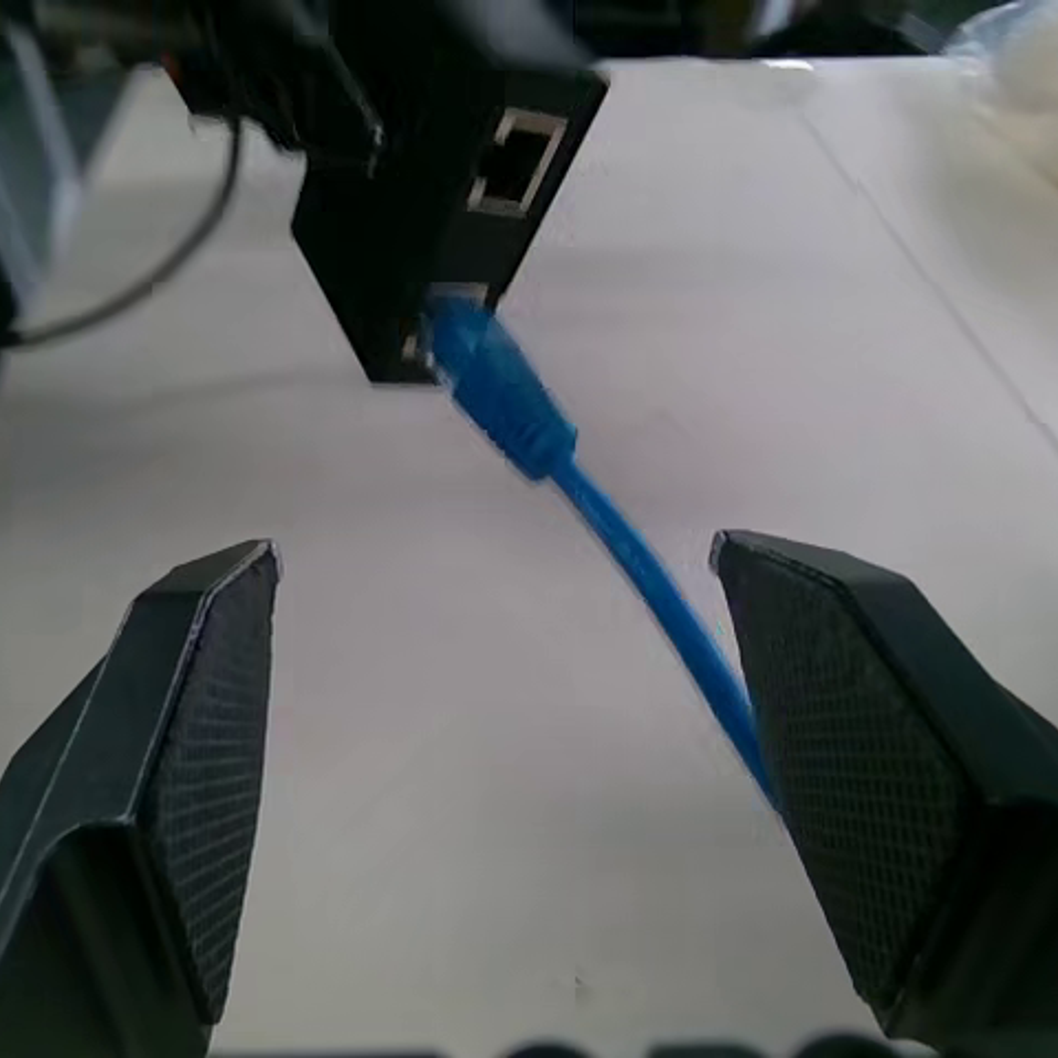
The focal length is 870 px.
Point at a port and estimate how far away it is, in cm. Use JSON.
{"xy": [514, 164], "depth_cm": 11.8}
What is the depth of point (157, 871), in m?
0.060
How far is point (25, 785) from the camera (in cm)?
6.2
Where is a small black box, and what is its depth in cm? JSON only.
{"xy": [486, 93], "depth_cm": 11.2}
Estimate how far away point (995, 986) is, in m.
0.062
